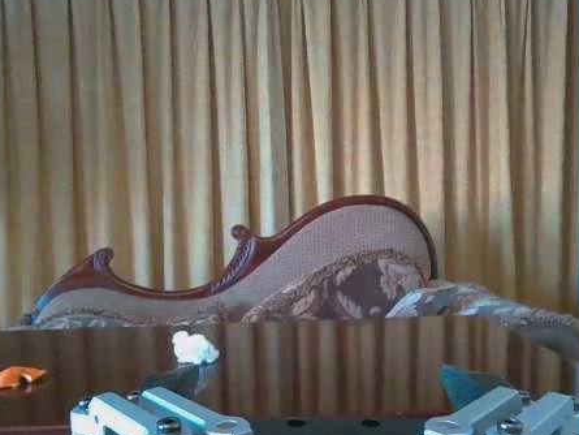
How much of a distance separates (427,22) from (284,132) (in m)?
0.933

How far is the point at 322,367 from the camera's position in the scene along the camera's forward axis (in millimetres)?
648

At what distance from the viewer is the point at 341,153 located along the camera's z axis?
2689 mm

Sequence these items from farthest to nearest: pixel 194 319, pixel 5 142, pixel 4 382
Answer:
pixel 5 142 → pixel 194 319 → pixel 4 382

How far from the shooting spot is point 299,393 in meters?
0.560

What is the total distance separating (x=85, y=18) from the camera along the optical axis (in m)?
2.622

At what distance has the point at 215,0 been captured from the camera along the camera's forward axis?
2647 mm

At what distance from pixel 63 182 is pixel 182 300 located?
103.4cm

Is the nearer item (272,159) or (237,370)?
(237,370)

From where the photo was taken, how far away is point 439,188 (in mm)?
2653

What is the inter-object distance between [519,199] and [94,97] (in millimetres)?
2264

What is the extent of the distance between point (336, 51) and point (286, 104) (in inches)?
14.71

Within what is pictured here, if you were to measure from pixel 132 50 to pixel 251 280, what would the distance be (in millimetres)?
1378

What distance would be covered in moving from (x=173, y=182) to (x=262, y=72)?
0.717 meters

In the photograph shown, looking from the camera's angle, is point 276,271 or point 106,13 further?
point 106,13

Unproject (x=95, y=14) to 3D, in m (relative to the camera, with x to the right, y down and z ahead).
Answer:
(-0.965, -1.006, 2.623)

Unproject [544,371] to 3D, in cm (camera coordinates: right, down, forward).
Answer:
(31.1, 18.8, 60.1)

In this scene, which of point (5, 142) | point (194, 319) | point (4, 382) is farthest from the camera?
point (5, 142)

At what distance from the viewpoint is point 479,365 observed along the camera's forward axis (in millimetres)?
632

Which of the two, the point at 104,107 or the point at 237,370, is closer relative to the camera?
the point at 237,370

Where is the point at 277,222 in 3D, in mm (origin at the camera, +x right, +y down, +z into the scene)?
(-58, 27, 2613)

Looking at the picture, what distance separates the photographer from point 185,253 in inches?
103.92

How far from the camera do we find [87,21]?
2622 mm
